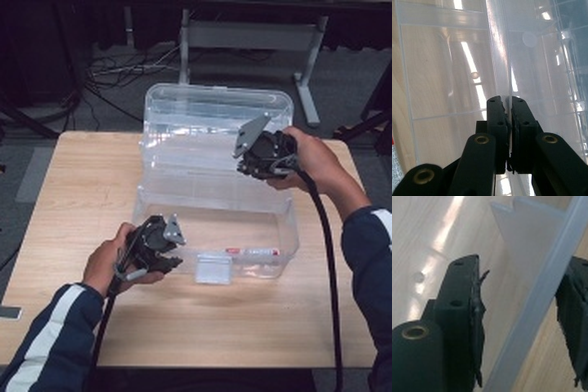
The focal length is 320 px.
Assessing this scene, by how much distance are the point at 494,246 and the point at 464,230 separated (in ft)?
0.06

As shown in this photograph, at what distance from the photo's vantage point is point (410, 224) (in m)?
0.18

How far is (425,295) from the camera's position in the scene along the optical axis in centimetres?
17.4

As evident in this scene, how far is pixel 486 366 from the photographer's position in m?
0.16

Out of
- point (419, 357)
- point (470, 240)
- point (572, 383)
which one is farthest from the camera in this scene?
point (470, 240)

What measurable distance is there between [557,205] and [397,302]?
102 millimetres

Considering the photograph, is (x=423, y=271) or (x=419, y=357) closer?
(x=419, y=357)

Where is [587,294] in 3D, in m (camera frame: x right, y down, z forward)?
(0.026, 0.000, 0.084)

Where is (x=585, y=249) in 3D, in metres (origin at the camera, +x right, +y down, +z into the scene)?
(0.050, -0.023, 0.165)

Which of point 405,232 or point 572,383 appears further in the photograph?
point 405,232

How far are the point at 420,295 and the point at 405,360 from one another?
11.0 cm

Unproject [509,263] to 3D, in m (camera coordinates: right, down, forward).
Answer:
(0.010, -0.017, 0.170)

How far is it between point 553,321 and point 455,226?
75 mm

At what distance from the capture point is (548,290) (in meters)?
0.07

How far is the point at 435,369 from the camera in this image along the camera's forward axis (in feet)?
0.21

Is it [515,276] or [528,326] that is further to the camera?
[515,276]

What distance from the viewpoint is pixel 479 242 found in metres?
0.17

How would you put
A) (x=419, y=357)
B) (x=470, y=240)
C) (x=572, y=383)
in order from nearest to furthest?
(x=419, y=357), (x=572, y=383), (x=470, y=240)

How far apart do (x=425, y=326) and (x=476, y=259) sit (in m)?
0.04

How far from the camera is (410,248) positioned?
0.18 metres

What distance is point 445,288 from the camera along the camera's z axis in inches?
3.56

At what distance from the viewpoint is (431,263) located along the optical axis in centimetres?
17.7

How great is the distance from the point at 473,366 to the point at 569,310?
33mm
